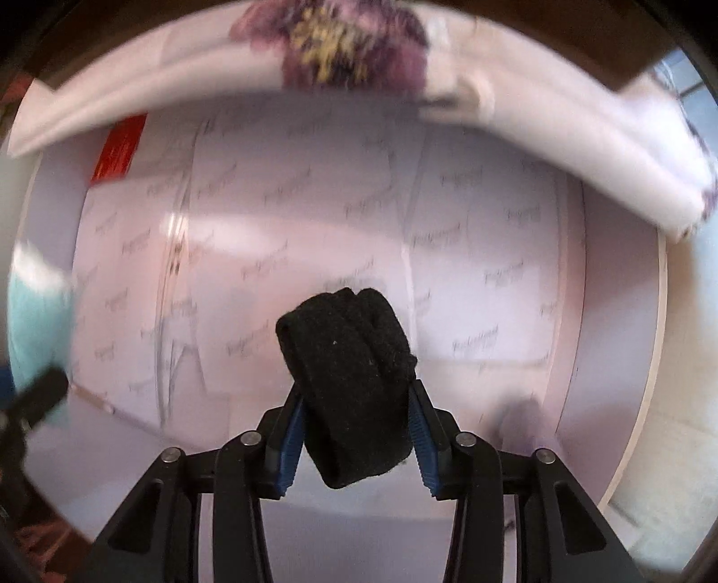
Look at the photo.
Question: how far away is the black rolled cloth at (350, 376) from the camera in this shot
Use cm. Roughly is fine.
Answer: Maybe 10 cm.

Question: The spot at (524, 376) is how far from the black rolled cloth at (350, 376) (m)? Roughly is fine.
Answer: ~0.13 m

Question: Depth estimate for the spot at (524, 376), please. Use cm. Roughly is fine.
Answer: The depth is 16 cm.

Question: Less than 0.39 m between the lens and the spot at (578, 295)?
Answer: Yes

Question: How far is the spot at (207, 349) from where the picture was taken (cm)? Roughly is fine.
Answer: The depth is 16 cm.

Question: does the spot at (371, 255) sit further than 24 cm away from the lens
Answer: No

